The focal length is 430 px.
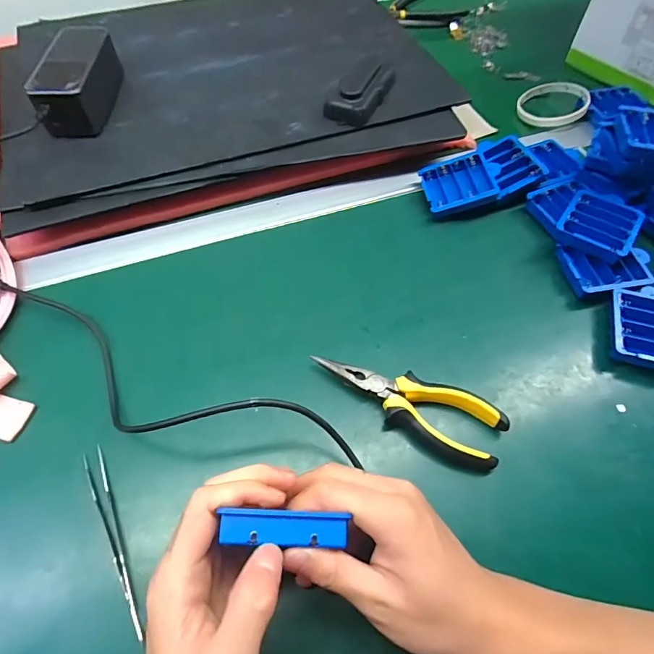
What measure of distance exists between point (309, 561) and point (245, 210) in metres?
0.345

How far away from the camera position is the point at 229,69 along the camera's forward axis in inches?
20.86

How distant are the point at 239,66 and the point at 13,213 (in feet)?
1.031

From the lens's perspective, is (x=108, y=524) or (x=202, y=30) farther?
(x=202, y=30)

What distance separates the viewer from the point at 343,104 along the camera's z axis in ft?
1.483

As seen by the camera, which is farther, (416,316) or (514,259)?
(514,259)

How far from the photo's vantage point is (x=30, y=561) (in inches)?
11.05

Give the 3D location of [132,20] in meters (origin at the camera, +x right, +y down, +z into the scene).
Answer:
(-0.261, -0.410, 0.573)

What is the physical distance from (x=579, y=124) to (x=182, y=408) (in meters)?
0.582

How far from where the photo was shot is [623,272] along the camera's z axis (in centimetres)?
40.0

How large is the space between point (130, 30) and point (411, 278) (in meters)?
0.502

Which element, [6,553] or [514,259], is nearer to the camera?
[6,553]

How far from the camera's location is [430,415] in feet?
1.124

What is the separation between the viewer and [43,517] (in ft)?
0.964

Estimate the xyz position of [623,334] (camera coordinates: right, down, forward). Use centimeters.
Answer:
(25.7, 0.7, 37.0)

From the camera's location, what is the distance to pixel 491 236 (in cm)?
45.5

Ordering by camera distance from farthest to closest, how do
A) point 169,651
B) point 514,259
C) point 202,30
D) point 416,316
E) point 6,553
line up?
point 202,30 > point 514,259 > point 416,316 > point 6,553 > point 169,651

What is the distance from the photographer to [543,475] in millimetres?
321

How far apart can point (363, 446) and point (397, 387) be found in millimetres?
53

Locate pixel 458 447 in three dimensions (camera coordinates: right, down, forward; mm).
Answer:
(96, 88, 314)

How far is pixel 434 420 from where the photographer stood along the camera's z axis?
0.341 metres

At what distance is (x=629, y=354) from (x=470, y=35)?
54.8 centimetres

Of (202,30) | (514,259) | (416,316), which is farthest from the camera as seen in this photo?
(202,30)
